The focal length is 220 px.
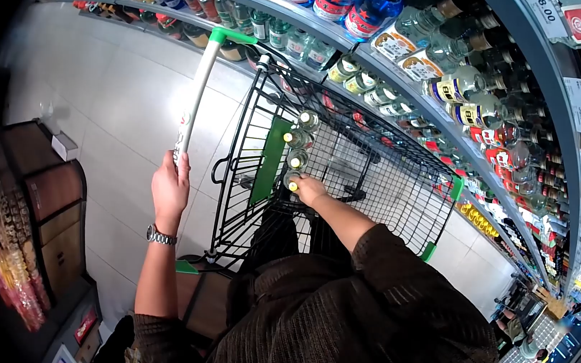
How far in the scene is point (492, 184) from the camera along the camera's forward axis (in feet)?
1.802

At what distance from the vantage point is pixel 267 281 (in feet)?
1.588

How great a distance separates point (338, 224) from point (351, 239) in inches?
2.52

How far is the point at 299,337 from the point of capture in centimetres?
22.5

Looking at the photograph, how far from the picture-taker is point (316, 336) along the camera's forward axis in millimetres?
214

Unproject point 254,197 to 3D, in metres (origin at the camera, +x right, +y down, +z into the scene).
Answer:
(-0.111, 0.049, 0.673)

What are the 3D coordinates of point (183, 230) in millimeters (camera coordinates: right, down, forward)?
(-1013, 447, 1861)

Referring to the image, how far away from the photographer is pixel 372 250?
1.111 feet

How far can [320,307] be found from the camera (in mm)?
268

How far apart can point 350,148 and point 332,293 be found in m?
0.787

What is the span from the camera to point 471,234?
1982mm

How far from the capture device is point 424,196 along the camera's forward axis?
0.856 m

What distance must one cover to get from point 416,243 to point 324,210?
555mm

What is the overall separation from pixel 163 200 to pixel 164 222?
0.126 ft

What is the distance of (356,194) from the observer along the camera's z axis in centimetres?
101.1

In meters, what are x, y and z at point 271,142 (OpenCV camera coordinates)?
(-0.058, -0.112, 0.638)
